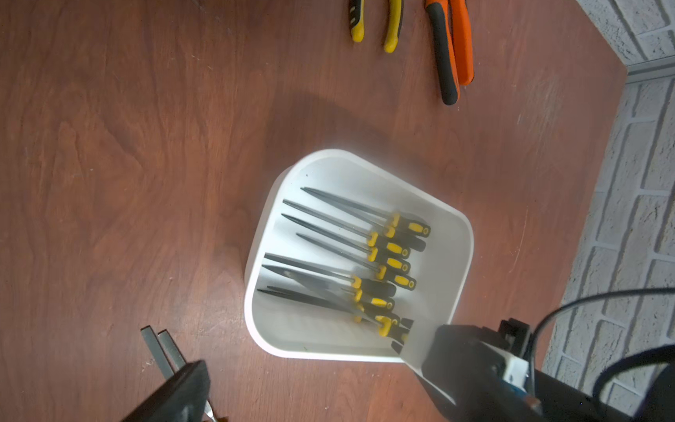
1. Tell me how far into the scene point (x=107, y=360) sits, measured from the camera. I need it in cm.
20.9 cm.
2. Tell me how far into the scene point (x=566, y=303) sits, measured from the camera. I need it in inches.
Point (x=566, y=303) sits about 25.9 in away.
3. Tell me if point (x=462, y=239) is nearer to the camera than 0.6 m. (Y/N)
Y
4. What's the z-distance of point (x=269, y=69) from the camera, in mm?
Its depth is about 237 mm.
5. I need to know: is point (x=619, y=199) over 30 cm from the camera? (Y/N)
Y
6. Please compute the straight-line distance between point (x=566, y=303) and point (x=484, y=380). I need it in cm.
About 79.3 cm.
